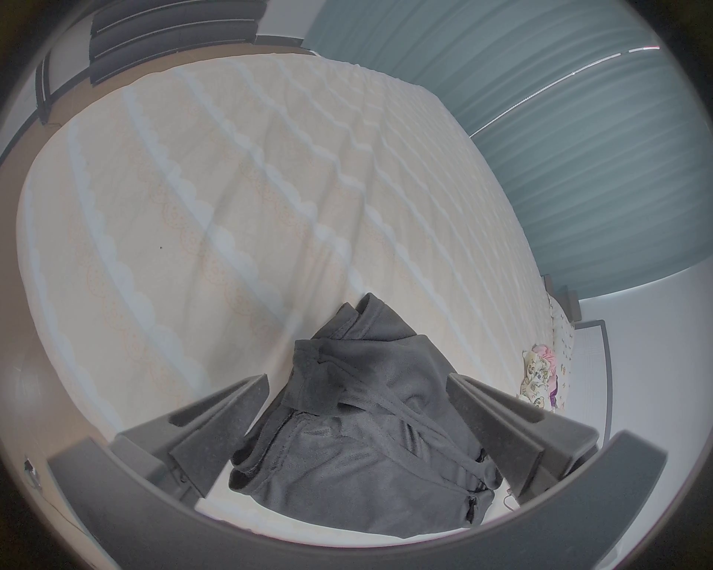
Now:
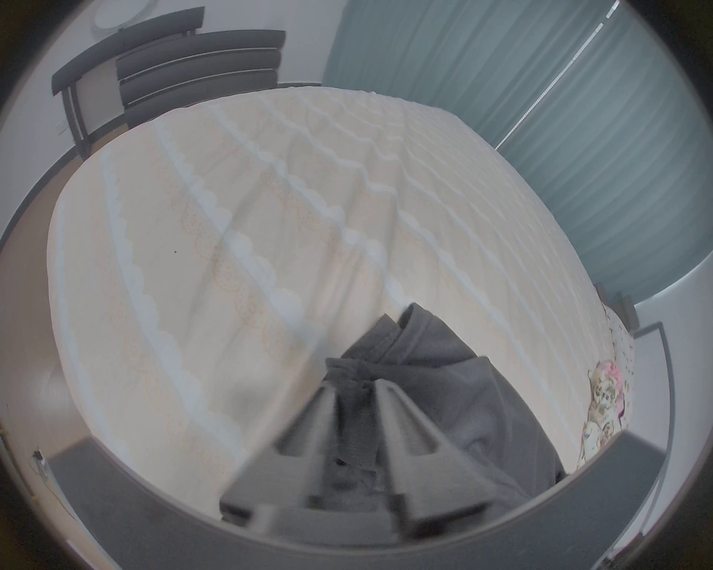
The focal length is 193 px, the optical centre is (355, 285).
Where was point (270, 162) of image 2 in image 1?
[247, 148]
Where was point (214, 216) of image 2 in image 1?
[195, 209]
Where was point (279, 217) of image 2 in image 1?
[258, 211]
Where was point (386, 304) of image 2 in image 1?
[348, 292]
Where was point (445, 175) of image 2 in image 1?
[413, 167]
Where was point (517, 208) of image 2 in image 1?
[477, 202]
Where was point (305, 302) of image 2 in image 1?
[284, 292]
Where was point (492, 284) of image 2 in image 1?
[439, 274]
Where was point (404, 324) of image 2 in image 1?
[362, 310]
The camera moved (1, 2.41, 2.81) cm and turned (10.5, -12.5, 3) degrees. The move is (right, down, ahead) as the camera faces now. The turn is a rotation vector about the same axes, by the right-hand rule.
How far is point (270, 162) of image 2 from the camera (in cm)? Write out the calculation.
Same point in image 1: (247, 148)
Lens distortion: too large to triangulate
Depth by eye ≈ 16.5 cm
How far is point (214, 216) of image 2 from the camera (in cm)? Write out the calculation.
Same point in image 1: (195, 209)
Lens distortion: too large to triangulate
Depth by eye ≈ 12.3 cm
